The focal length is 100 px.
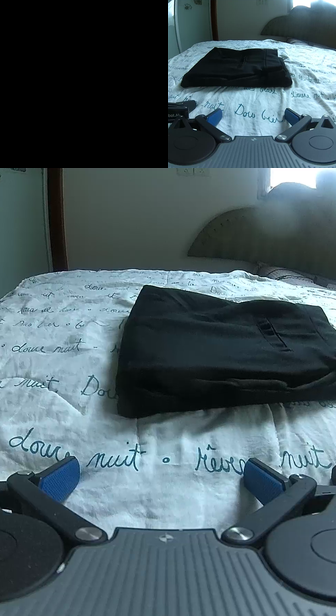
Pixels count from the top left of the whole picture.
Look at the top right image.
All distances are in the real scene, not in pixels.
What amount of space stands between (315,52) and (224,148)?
585 mm

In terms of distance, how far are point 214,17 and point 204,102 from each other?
6.015 feet

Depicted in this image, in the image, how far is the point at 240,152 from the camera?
0.042 metres

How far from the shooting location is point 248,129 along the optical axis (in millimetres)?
117

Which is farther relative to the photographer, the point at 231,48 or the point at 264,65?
the point at 231,48

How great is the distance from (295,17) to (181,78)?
148.4 centimetres

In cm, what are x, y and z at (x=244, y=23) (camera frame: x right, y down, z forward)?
(-13.1, -96.5, 131.6)

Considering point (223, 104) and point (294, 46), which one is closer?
point (223, 104)

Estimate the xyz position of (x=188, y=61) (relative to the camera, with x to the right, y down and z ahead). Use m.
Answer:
(-0.264, -0.096, 0.329)

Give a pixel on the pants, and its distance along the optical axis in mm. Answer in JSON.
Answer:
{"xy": [236, 69], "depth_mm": 207}

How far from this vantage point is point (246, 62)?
0.233m

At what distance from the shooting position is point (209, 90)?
184 mm

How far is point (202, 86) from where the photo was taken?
194 millimetres

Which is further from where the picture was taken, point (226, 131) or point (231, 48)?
point (231, 48)

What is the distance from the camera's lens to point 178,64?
1.035ft

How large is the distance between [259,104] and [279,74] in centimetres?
7.2

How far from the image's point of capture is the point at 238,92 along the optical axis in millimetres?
175

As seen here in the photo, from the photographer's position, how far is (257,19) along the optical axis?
121.8cm
